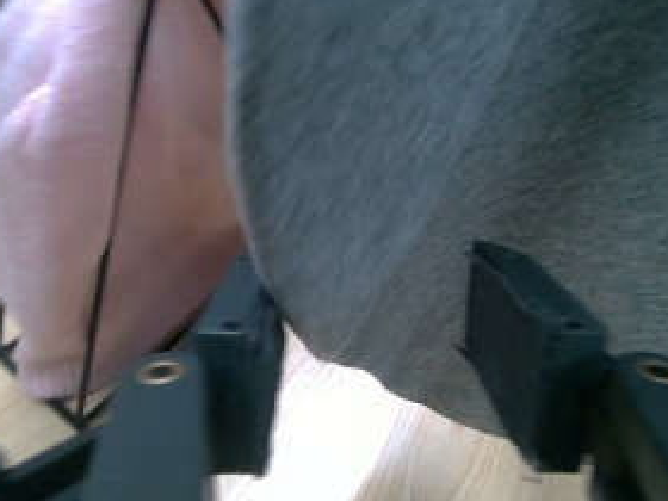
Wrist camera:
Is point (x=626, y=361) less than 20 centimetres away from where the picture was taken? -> Yes
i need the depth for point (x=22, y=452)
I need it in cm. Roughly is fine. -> 22
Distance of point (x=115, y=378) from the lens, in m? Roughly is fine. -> 0.25
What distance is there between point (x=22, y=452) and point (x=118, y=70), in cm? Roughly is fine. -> 17
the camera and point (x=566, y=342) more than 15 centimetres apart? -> No
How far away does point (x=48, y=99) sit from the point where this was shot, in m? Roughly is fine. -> 0.16
